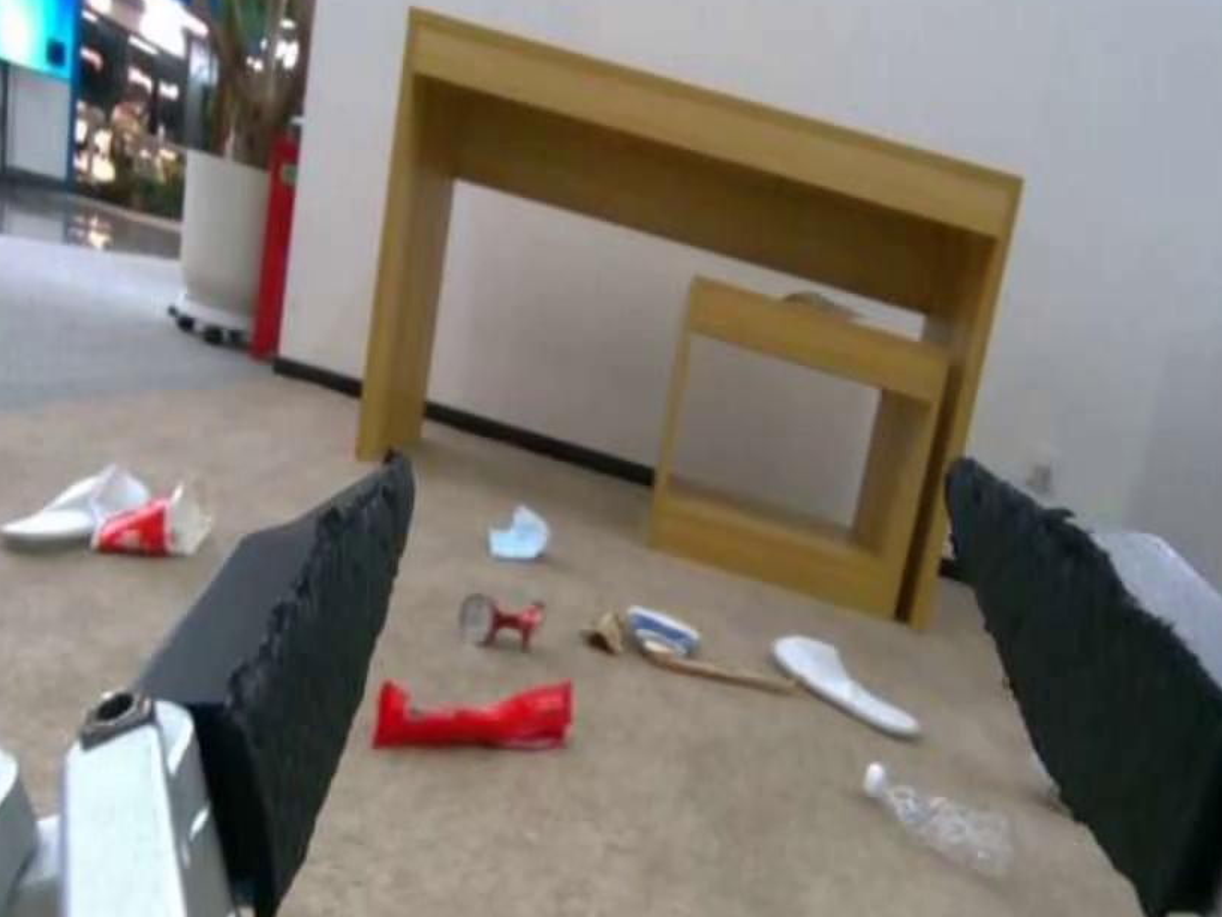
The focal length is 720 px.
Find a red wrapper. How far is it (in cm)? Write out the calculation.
Position in the image: (530, 719)
Edges: (376, 715), (571, 715)
Size in pixels = 571 - 376 = 195 px
Real size ~ 21.7 cm
Depth = focal length * real size / size in pixels = 720 * 21.7 / 195 = 80.1 cm
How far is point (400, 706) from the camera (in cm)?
75.3
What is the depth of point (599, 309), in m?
2.251
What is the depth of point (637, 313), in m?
2.246
